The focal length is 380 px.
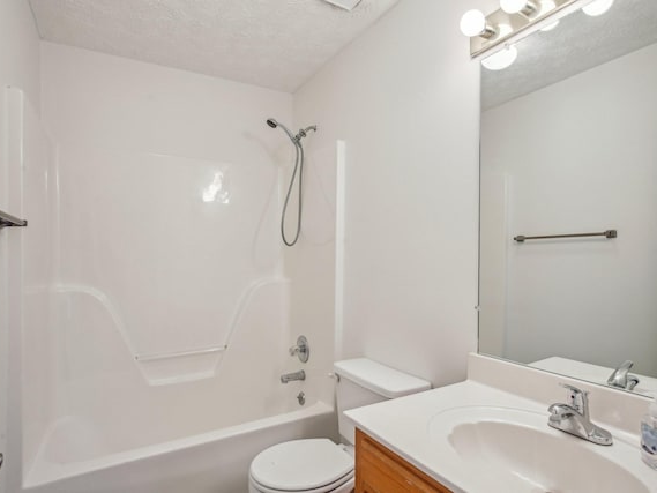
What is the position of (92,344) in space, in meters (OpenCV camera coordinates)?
(-1.33, 0.55, 2.16)

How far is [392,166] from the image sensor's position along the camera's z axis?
1.76m

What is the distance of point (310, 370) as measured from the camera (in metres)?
2.36

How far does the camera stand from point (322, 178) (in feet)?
7.46

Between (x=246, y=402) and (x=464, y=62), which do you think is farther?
(x=246, y=402)

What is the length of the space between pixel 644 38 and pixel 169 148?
234 centimetres

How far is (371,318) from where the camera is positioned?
1.90 metres

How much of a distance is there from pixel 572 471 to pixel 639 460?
14cm

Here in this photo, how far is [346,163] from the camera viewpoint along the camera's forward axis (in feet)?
6.90

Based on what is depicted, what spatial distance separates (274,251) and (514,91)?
1880 millimetres

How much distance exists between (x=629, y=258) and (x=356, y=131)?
138 centimetres

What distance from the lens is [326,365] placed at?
219 cm

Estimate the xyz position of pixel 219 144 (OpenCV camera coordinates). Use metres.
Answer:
(-0.73, -0.69, 2.58)

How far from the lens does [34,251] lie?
1.71 m

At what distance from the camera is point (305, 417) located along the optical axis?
190 centimetres

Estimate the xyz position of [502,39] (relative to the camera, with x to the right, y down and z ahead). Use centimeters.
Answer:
(60, -71, 129)

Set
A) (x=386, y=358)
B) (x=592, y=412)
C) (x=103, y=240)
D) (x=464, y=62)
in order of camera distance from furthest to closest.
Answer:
(x=103, y=240), (x=386, y=358), (x=464, y=62), (x=592, y=412)

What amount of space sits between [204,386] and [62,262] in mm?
1092

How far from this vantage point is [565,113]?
3.80ft

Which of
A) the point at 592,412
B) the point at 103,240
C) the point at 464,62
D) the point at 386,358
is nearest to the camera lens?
the point at 592,412

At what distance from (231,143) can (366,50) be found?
113 centimetres

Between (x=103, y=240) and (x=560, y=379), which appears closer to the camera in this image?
(x=560, y=379)

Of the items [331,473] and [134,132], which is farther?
[134,132]
